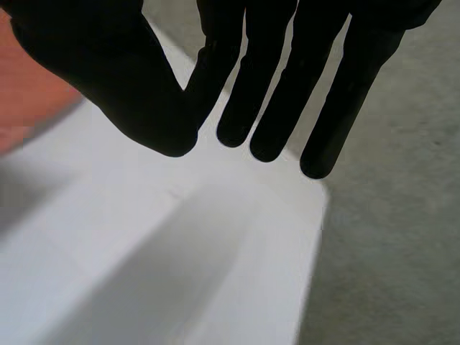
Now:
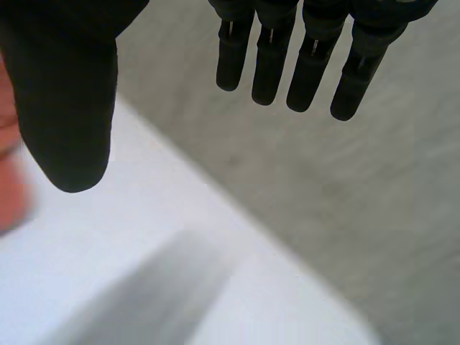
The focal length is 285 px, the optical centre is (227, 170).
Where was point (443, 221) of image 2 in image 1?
[391, 92]
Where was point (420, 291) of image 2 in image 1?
[367, 154]
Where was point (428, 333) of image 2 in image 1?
[370, 187]
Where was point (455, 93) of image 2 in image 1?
out of view
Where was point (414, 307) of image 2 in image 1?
[362, 167]
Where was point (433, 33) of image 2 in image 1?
out of view
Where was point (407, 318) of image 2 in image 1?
[356, 176]
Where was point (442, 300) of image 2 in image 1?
[383, 159]
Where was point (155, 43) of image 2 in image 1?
out of view
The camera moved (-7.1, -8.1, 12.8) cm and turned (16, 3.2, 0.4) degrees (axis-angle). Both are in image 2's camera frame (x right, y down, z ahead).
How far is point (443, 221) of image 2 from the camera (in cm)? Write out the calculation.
Same point in image 1: (391, 92)
Lens distortion: small
Without the rotation = (391, 92) rotated by (-16, -3.2, -0.4) degrees = (365, 173)
Shift in x = 365 − 443 = -78 px
Pixels from centre = 365 − 227 = 138 px
Depth = (focal length × move right − pixels from centre × move ahead) ÷ shift = (285 × (-7.1) − 138 × 12.8) ÷ (-78) = (-2023.5 − 1766.4) ÷ (-78) = -3789.9 ÷ (-78) = 48.6 cm
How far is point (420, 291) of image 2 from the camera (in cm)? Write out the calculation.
Same point in image 1: (367, 154)
Lens distortion: small
Without the rotation = (367, 154) rotated by (-16, -3.2, -0.4) degrees = (351, 233)
Shift in x = 351 − 420 = -69 px
Pixels from centre = 351 − 227 = 124 px
Depth = (focal length × move right − pixels from centre × move ahead) ÷ shift = (285 × (-7.1) − 124 × 12.8) ÷ (-69) = (-2023.5 − 1587.2) ÷ (-69) = -3610.7 ÷ (-69) = 52.3 cm
